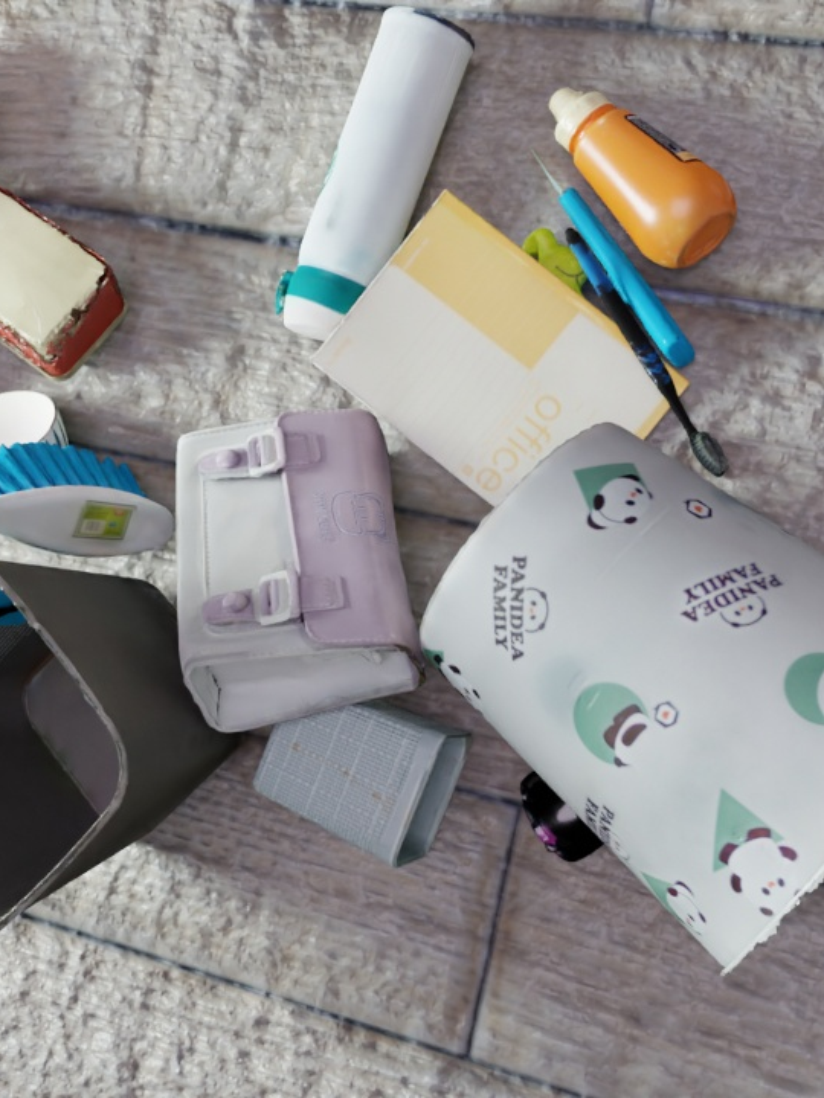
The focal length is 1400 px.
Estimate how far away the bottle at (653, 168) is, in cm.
91.4
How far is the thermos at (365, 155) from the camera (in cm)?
96.1
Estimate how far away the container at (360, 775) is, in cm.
92.0
